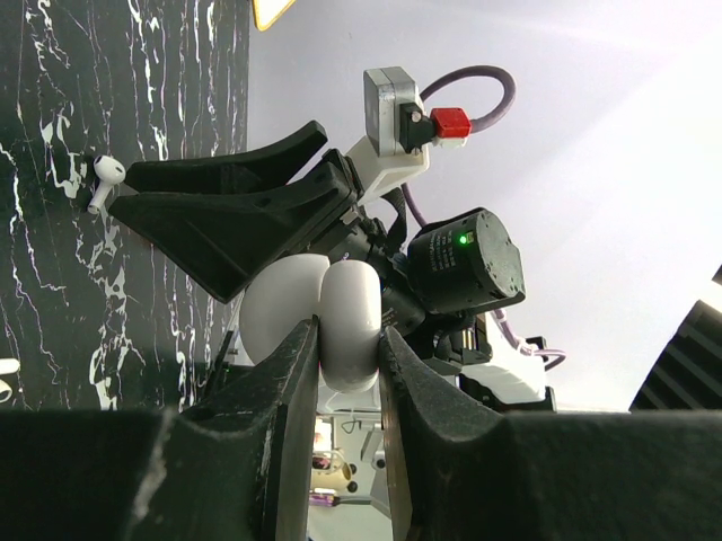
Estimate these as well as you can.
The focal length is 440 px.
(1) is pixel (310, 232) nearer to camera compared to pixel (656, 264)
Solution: Yes.
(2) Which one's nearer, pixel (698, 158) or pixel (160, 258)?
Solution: Pixel (160, 258).
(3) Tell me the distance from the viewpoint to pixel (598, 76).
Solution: 0.730 meters.
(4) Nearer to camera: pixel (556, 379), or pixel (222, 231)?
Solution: Pixel (222, 231).
